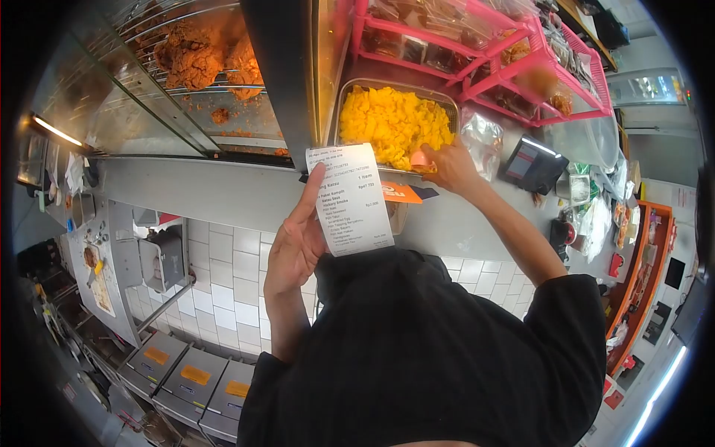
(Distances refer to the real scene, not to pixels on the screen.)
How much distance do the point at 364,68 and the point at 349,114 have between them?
202 millimetres

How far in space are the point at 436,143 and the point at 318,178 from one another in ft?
1.230

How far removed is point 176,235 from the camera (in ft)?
3.852

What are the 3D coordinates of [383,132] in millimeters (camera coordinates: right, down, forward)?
(45, -191, 486)

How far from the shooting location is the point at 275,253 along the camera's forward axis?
241 mm

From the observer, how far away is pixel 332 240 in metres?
0.278

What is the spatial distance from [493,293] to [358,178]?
1829mm

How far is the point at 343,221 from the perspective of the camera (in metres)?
0.266

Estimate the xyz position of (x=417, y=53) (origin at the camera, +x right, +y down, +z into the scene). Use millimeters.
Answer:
(145, -437, 482)

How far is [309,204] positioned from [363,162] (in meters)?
0.076

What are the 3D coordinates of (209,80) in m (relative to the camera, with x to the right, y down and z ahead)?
(-0.196, -0.175, 0.203)

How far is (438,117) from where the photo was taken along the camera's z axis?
0.503 metres

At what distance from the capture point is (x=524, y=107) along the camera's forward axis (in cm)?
50.3

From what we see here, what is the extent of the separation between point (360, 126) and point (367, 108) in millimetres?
49

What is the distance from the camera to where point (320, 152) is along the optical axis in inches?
10.24

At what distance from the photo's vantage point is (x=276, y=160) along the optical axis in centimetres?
41.8

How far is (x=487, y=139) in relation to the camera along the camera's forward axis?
556 mm
